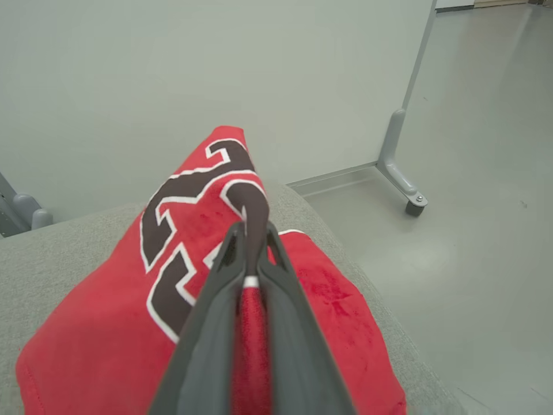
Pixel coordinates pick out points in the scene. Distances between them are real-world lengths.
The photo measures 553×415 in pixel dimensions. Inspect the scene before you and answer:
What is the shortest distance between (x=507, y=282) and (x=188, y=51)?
1280 mm

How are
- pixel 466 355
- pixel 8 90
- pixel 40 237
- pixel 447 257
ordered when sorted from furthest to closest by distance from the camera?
pixel 447 257 → pixel 466 355 → pixel 8 90 → pixel 40 237

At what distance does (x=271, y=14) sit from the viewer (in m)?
0.54

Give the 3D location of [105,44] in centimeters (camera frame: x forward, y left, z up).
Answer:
(45.6, 30.0, 28.8)

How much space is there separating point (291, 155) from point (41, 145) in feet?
1.89

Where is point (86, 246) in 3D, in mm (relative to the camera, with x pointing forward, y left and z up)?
(296, 215, -45)

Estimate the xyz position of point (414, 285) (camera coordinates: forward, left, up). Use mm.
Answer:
(1090, -496, -283)

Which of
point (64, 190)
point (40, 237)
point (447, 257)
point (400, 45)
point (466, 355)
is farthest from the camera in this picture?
point (447, 257)

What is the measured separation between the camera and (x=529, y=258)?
115.9 centimetres

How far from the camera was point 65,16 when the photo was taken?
40.8cm

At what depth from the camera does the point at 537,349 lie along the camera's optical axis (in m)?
0.92

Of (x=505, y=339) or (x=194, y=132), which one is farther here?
(x=505, y=339)

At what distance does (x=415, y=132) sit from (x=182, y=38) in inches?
51.68

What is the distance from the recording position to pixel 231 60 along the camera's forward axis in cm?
56.3

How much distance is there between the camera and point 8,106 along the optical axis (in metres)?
0.44

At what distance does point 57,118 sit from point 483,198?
1624 millimetres

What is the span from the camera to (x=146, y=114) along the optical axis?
55.5 cm

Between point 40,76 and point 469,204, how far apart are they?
158.7 cm

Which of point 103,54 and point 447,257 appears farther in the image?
point 447,257

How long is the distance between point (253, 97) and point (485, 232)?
1.15 meters

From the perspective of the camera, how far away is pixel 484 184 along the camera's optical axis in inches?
56.75

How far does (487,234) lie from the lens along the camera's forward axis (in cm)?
124.1

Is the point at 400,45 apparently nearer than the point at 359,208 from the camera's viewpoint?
Yes
